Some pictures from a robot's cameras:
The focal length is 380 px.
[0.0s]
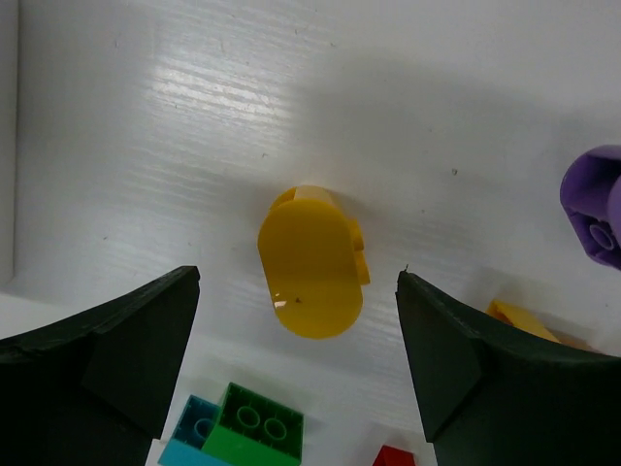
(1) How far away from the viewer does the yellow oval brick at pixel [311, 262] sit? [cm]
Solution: 15.8 centimeters
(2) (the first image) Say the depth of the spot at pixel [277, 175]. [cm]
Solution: 18.0 centimeters
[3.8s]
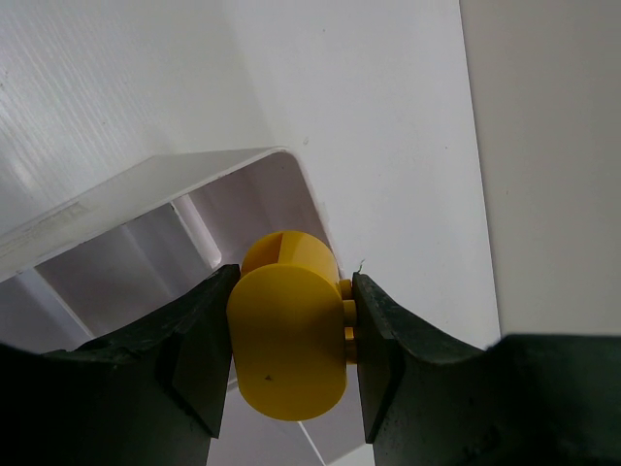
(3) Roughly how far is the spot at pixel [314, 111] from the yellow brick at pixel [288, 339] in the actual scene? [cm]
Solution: 25.0 centimeters
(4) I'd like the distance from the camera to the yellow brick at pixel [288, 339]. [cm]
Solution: 11.9 centimeters
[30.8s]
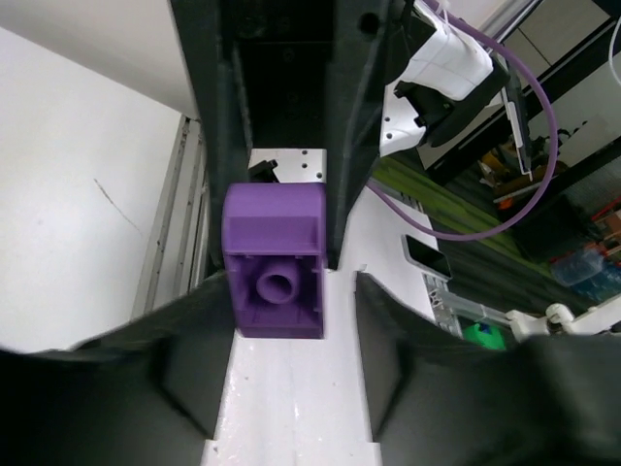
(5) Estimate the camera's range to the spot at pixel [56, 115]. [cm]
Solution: 51.2 centimeters
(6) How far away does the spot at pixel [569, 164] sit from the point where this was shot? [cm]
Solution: 394.0 centimeters
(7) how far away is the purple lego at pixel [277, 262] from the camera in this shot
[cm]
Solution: 12.9 centimeters
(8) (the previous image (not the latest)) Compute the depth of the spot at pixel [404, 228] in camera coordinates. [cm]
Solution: 44.2 centimeters
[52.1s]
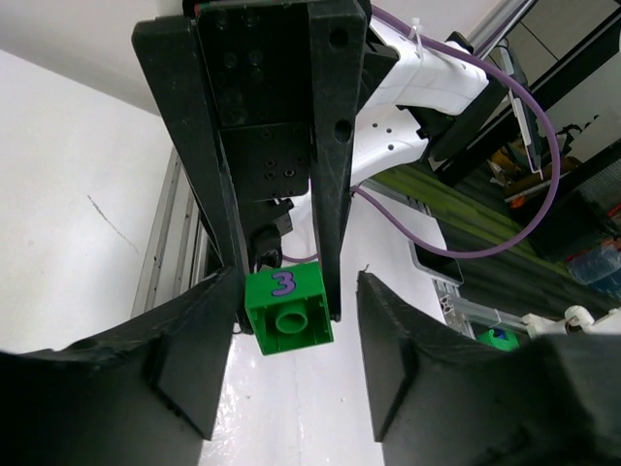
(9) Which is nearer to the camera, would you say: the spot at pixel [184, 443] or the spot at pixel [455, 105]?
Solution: the spot at pixel [184, 443]
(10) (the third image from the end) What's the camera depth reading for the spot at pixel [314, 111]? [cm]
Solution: 32.7 centimeters
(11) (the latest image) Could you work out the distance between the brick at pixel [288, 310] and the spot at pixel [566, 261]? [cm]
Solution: 488.6 centimeters
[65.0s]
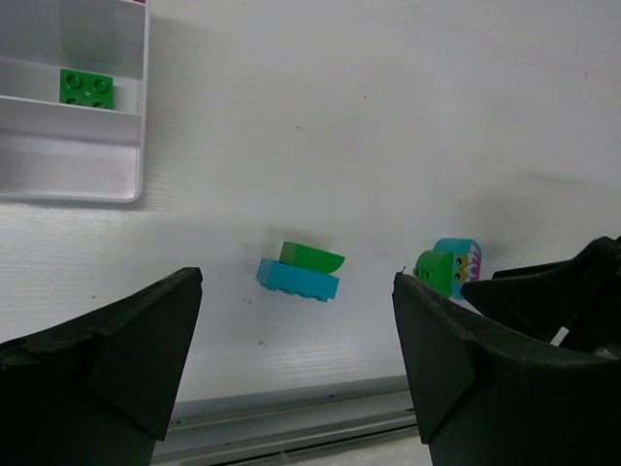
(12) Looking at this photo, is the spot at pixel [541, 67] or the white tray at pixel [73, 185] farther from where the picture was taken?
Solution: the spot at pixel [541, 67]
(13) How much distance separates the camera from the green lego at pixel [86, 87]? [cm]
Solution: 25.7 centimeters
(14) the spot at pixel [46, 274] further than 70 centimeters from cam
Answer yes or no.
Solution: no
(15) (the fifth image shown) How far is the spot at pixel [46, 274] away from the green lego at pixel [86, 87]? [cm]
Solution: 13.6 centimeters
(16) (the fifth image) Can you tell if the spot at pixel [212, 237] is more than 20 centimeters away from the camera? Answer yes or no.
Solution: yes
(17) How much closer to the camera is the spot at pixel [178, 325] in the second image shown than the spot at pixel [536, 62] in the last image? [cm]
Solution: 37.2 centimeters
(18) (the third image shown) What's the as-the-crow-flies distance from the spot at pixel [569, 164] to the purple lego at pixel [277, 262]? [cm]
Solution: 474.1 centimeters
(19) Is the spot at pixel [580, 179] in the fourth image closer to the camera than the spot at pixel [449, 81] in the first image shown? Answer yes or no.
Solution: no
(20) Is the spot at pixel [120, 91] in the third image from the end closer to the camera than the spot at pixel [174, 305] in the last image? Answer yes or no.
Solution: no
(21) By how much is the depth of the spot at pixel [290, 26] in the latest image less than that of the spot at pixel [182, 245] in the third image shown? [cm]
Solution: 19.5 centimeters
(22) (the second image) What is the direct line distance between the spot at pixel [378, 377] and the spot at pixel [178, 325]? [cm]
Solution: 4.8 centimeters
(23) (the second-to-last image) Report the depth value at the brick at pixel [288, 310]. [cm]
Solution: 15.0 centimeters
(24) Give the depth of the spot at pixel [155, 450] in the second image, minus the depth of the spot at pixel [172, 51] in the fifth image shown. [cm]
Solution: -22.6 centimeters
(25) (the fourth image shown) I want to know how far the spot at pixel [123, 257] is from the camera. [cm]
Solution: 46.4 centimeters
